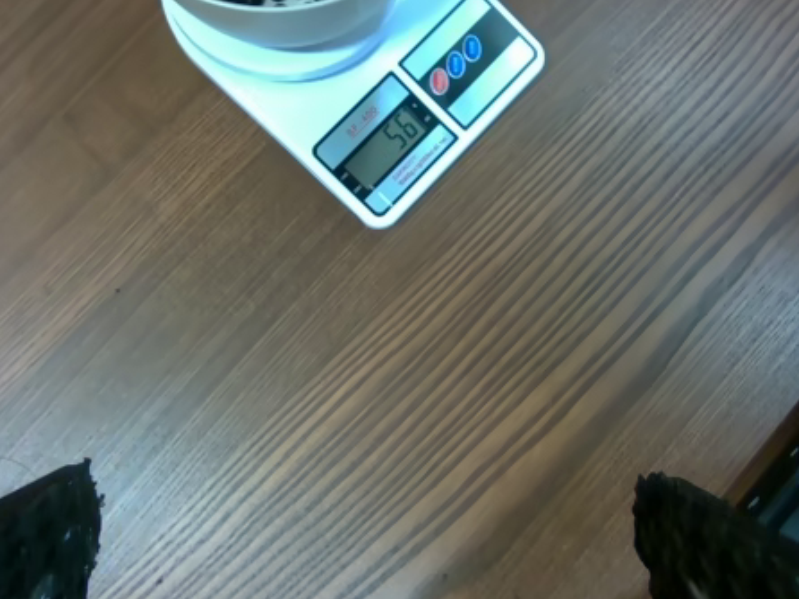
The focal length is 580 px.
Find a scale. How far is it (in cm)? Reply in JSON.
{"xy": [377, 104], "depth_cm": 32.8}
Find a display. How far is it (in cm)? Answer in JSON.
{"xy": [393, 140], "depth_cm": 32.8}
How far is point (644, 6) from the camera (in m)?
0.36
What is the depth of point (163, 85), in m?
0.35
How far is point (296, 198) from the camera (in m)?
0.34
